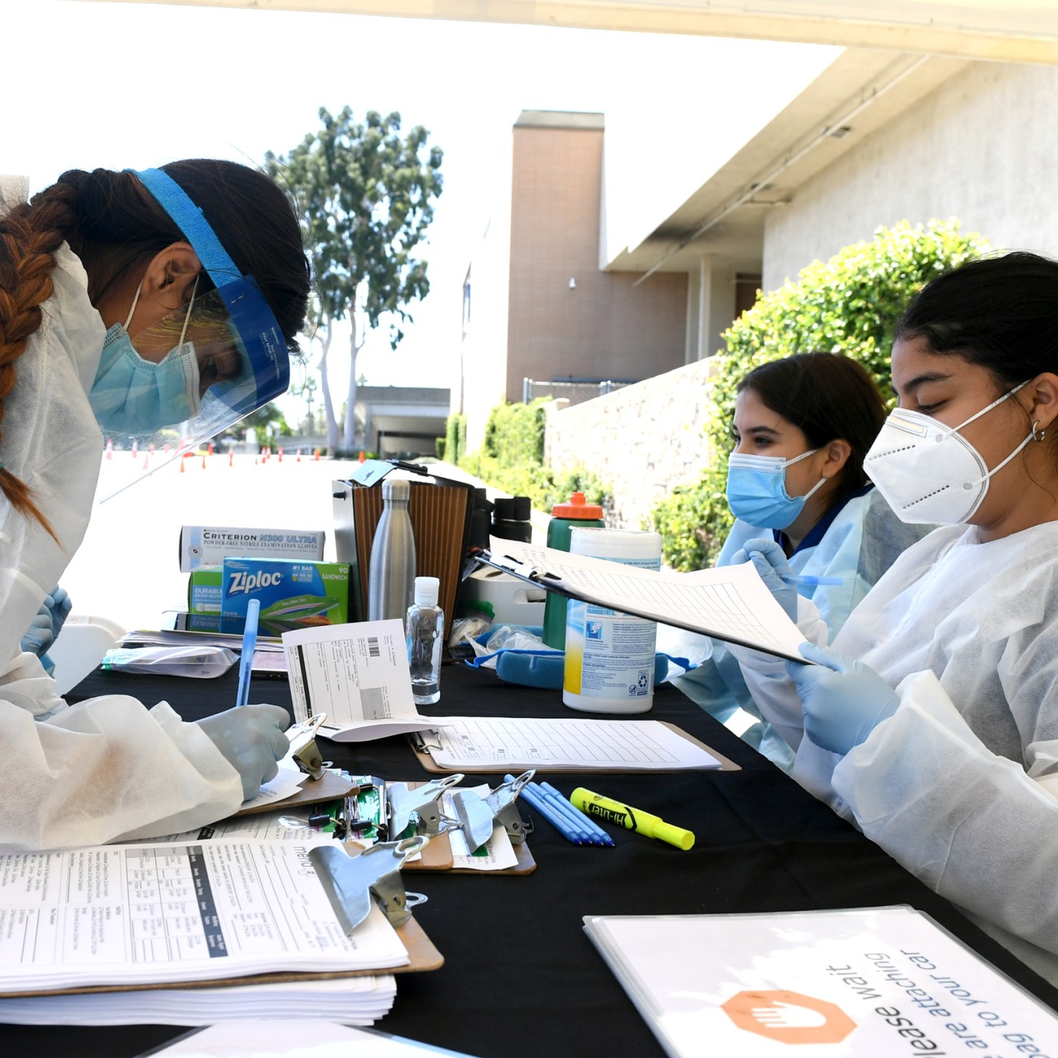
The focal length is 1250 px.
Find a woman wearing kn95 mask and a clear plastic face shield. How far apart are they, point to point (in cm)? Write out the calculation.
Woman wearing kn95 mask: pixel (1050, 660), depth ~ 95.5 cm
Clear plastic face shield: pixel (185, 360), depth ~ 101.8 cm
Offset across the image ~ 71.2 cm
Depth offset = 101.8 - 95.5 = 6.3 cm
Total distance = sqrt(offset across the image**2 + depth offset**2) = sqrt(71.2**2 + 6.3**2) = 71.5 cm
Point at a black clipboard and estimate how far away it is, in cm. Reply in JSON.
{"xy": [596, 599], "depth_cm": 91.9}
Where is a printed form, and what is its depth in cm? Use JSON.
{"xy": [108, 920], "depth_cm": 65.1}
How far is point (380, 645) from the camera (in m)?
1.113
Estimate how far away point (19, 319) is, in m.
0.755
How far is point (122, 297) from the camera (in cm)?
95.6
